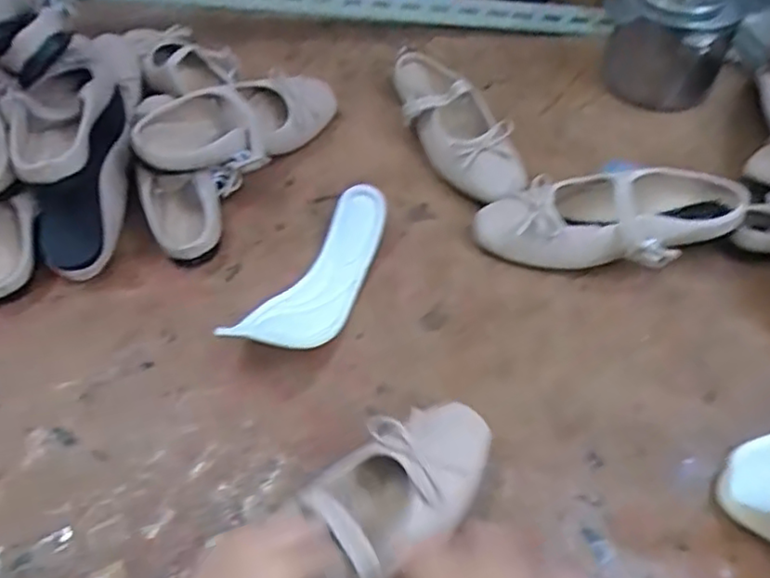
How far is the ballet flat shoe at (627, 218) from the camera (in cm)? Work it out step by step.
Edge pixels: (472, 224), (746, 213)
Physical size across the line of sight: about 26.0 cm
Apparent size = sqrt((746 - 472)^2 + (224 - 213)^2) = 274 px
Focal length: about 640 px
Distance from the camera = focal length * physical size / apparent size = 640 * 26.0 / 274 = 60.7 cm
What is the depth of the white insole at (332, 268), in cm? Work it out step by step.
Edge pixels: (375, 186), (233, 337)
Physical size across the line of sight: about 19.0 cm
Apparent size = sqrt((375 - 233)^2 + (337 - 186)^2) = 207 px
Distance from the camera = focal length * physical size / apparent size = 640 * 19.0 / 207 = 58.7 cm
